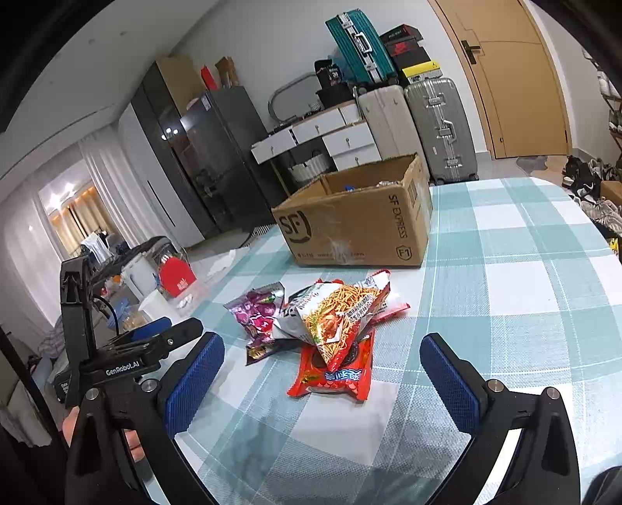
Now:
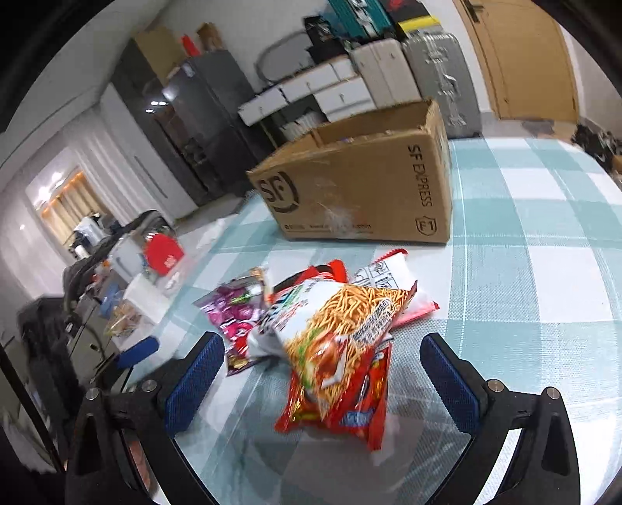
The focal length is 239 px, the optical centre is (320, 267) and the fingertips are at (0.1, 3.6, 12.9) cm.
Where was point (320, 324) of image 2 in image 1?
[326, 305]
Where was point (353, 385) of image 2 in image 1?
[347, 344]
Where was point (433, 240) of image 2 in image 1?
[409, 263]
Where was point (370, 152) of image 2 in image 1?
[363, 199]
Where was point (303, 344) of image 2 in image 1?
[315, 316]
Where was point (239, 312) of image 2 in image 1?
[264, 310]
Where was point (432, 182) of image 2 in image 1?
[406, 220]
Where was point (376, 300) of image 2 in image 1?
[363, 294]
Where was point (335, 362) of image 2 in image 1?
[335, 327]
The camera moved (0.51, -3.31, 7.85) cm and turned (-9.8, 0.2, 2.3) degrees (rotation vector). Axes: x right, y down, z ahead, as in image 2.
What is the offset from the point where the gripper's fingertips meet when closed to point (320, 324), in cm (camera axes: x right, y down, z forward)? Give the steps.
Same point in image 1: (326, 305)
Lens distortion: small
Corrected for the turn = (326, 305) rotated by (9.8, -0.2, -2.3) degrees = (326, 264)
Disparity in y = 264 - 324 = -60 px
Pixels from centre = 264 - 267 = -3 px
Depth = (focal length * move down - pixels from centre * move ahead) / disparity = (239 * (-3.31) - (-3) * 7.85) / (-60) = (-791.09 - (-23.55)) / (-60) = -767.54 / (-60) = 12.8 cm
Right of the camera = (x - centre x) * depth / focal length = (320 - 320) * 12.8 / 239 = 0.0 cm
Down from the camera = (y - centre y) * depth / focal length = (324 - 267) * 12.8 / 239 = 3.1 cm
Offset = (right, down, depth) - fingertips = (0.0, 3.1, 12.8) - (0.1, 3.6, 12.9) = (-0.1, -0.5, -0.1) cm
Between the fingers? yes
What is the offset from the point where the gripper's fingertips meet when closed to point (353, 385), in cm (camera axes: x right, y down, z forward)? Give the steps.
Same point in image 1: (347, 344)
Lens distortion: too large to triangulate
Depth by eye: about 11.4 cm
Right of the camera: about 1.8 cm
Down from the camera: about 6.2 cm
Offset = (right, down, depth) - fingertips = (1.8, 6.2, 11.4) - (0.1, 3.6, 12.9) = (1.7, 2.6, -1.5) cm
Between the fingers? no
